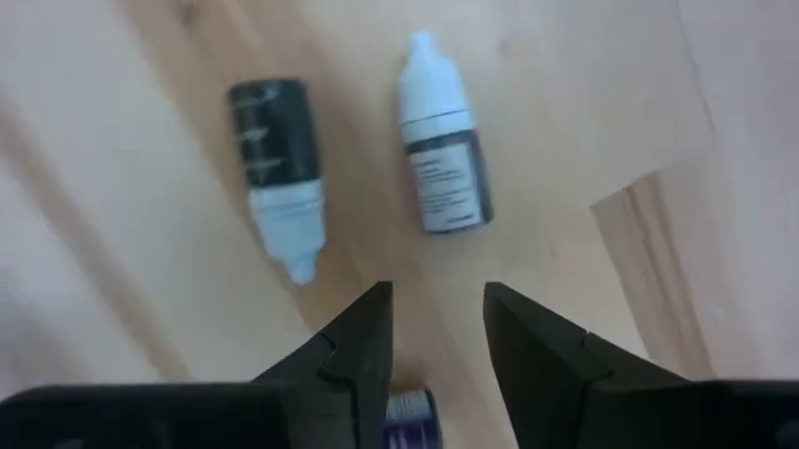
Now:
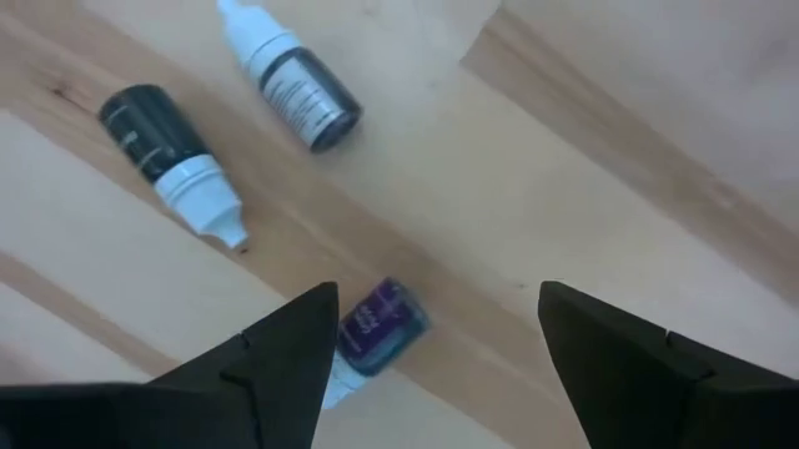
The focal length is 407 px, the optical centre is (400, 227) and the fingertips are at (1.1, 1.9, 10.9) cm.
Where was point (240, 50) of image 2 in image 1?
[411, 102]
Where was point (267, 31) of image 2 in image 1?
[451, 100]
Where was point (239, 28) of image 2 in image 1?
[425, 78]
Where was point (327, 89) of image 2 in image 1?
[476, 190]
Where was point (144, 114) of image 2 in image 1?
[281, 117]
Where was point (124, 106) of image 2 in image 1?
[265, 99]
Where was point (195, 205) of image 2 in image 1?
[284, 233]
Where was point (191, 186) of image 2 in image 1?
[290, 214]
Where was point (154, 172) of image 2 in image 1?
[257, 179]
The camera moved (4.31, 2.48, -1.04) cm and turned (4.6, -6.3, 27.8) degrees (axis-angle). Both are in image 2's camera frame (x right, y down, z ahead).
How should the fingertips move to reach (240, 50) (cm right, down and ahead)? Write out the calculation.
Same point in image 1: (411, 102)
Lens distortion: small
With the camera's turn undone = (411, 102) rotated by (-4.6, 6.3, -27.8) degrees = (403, 134)
Parallax in x = 403 - 240 = 163 px
Pixels from centre = 403 - 400 = 3 px
Depth = (focal length · move right - pixels from centre · move ahead) / parallax = (407 · 4.31 - 3 · (-1.04)) / 163 = (1754.17 - (-3.12)) / 163 = 1757.29 / 163 = 10.8 cm
Right of the camera = (x - centre x) · depth / focal length = (240 - 400) · 10.8 / 407 = -4.2 cm
Down from the camera = (y - centre y) · depth / focal length = (50 - 227) · 10.8 / 407 = -4.7 cm
Offset = (right, down, depth) - fingertips = (-4.2, -4.7, 10.8) - (1.1, 1.9, 10.9) = (-5.3, -6.6, -0.1) cm
If I closed now, would that point be between the fingertips? no
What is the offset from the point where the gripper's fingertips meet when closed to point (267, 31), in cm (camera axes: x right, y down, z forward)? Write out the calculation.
Same point in image 1: (451, 100)
Lens distortion: small
With the camera's turn undone = (451, 100) rotated by (-4.6, 6.3, -27.8) degrees = (437, 113)
Parallax in x = 437 - 267 = 170 px
Pixels from centre = 437 - 400 = 37 px
Depth = (focal length · move right - pixels from centre · move ahead) / parallax = (407 · 4.31 - 37 · (-1.04)) / 170 = (1754.17 - (-38.48)) / 170 = 1792.65 / 170 = 10.5 cm
Right of the camera = (x - centre x) · depth / focal length = (267 - 400) · 10.5 / 407 = -3.4 cm
Down from the camera = (y - centre y) · depth / focal length = (31 - 227) · 10.5 / 407 = -5.1 cm
Offset = (right, down, depth) - fingertips = (-3.4, -5.1, 10.5) - (1.1, 1.9, 10.9) = (-4.5, -7.0, -0.4) cm
If I closed now, would that point be between the fingertips? no
